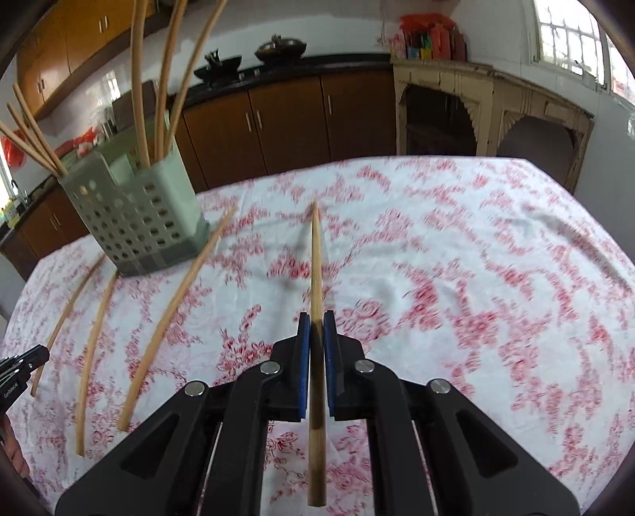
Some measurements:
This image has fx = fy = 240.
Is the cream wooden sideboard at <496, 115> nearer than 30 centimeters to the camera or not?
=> No.
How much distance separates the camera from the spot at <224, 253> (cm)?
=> 23.1 centimeters.
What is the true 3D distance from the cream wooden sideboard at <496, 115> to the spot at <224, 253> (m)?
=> 0.777 meters.
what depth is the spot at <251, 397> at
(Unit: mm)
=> 62 millimeters.
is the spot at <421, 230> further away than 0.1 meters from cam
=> Yes.
